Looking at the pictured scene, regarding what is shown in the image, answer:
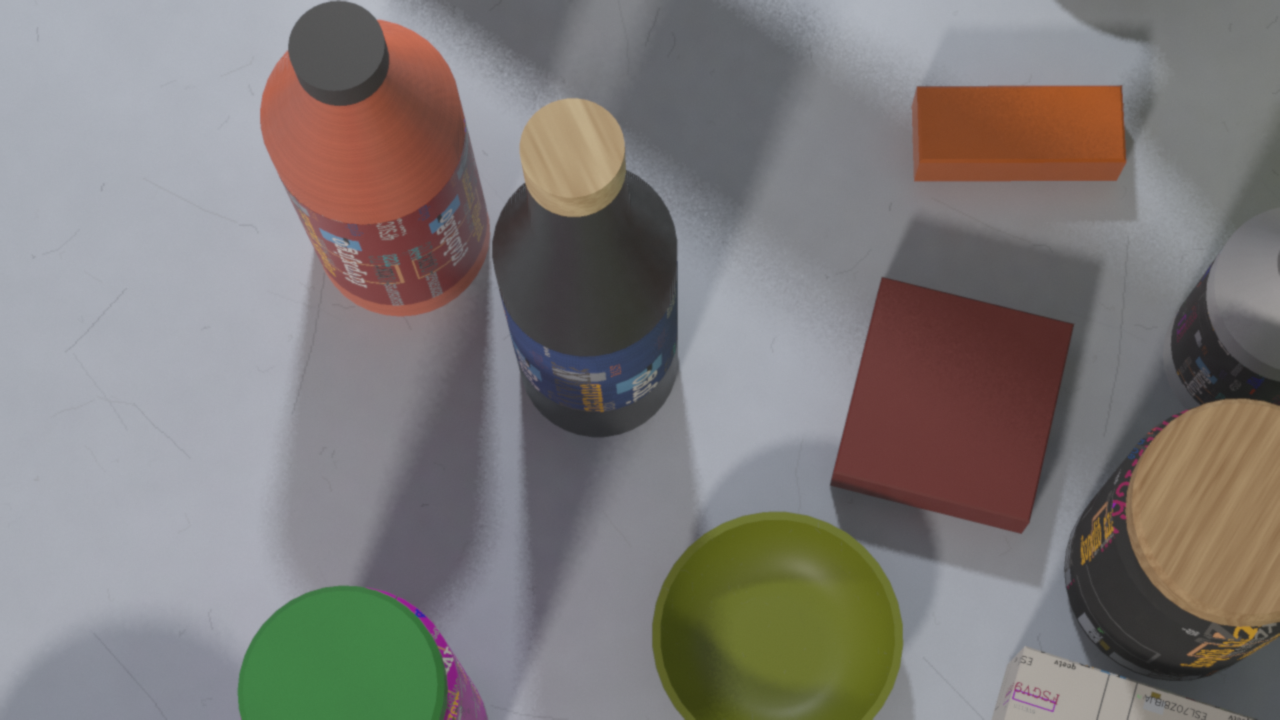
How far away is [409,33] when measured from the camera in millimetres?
791

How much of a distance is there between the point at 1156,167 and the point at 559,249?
30.0cm

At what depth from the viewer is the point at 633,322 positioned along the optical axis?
29.87 inches

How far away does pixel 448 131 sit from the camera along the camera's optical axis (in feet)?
2.57

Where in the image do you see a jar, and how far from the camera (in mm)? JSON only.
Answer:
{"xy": [1184, 545], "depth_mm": 749}

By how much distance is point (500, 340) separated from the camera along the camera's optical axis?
0.90m

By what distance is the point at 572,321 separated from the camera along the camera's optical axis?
75.1cm

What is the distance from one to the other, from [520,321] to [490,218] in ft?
0.49

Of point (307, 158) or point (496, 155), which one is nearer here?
point (307, 158)

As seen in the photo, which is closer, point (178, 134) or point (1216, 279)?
point (1216, 279)

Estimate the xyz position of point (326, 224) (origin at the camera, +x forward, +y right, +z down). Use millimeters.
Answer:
(808, -107, -46)

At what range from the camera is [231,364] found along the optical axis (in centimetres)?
90.1

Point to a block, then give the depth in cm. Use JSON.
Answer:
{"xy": [1018, 133], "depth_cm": 89.6}

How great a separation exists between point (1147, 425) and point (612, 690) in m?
0.22

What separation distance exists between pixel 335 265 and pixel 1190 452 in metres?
0.31

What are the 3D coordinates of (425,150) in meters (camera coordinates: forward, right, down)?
(0.777, -0.070, -0.068)

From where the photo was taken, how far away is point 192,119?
0.93 metres

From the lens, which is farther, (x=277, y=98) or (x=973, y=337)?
(x=973, y=337)

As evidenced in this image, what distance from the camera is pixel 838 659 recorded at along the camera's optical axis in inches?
34.01
